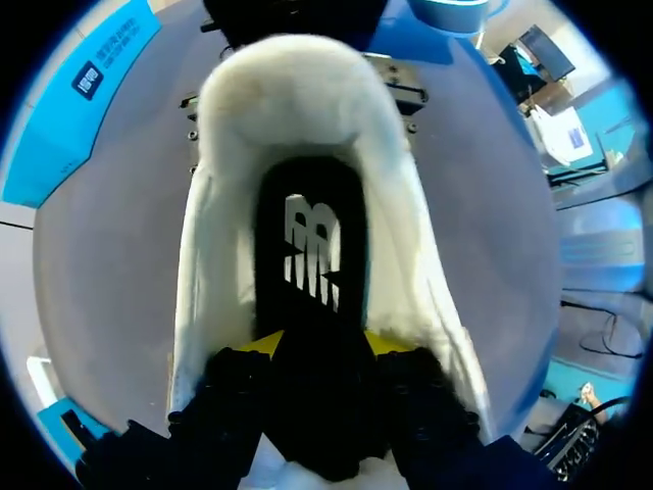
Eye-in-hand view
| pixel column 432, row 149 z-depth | 6.2 inches. |
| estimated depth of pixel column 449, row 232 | 6.1 inches. |
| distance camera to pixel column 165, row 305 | 5.3 inches. |
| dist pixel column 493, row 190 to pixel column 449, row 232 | 3.2 inches. |
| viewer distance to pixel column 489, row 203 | 6.3 inches. |
